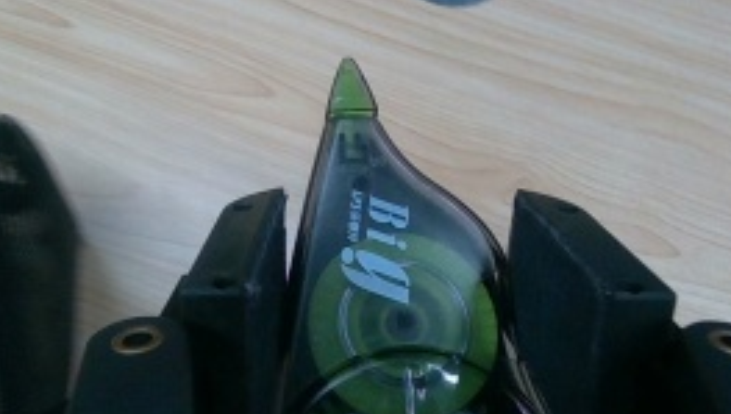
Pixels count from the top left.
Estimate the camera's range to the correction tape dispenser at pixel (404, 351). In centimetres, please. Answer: 7.7 cm
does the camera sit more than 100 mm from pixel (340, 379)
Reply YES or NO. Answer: NO
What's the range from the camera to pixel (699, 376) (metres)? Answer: 0.064 m
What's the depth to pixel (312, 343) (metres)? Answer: 0.078 m
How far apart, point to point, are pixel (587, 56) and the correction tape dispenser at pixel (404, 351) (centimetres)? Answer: 22.5 cm
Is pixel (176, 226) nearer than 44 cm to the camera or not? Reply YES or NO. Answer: YES
